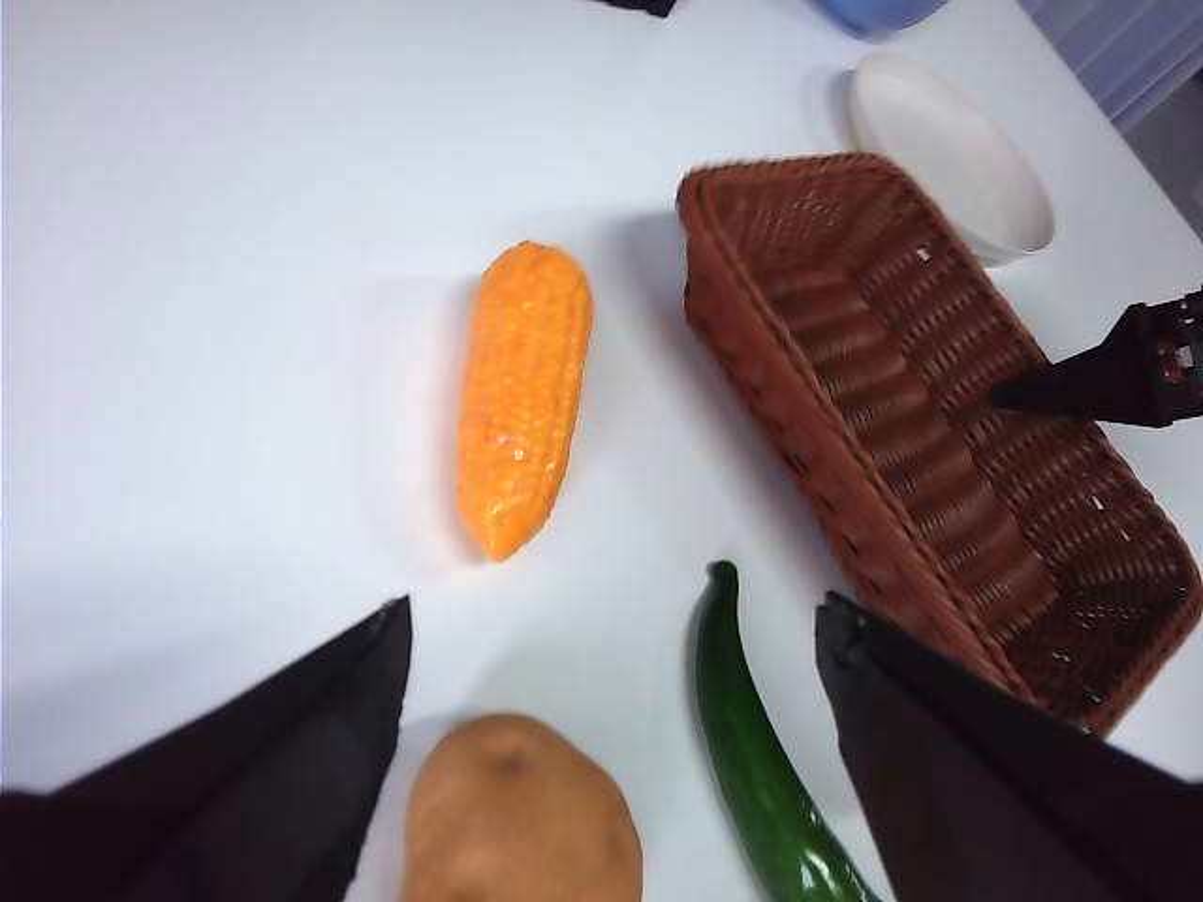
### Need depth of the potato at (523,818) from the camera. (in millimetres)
Estimated at 210 millimetres.

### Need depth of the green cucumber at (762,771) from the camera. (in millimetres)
Estimated at 296 millimetres.

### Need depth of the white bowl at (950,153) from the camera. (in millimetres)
Estimated at 695 millimetres.

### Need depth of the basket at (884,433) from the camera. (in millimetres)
Estimated at 436 millimetres.

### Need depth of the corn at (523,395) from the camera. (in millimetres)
Estimated at 305 millimetres.

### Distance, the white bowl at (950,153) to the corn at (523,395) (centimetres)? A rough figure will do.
Straight line: 54 centimetres.

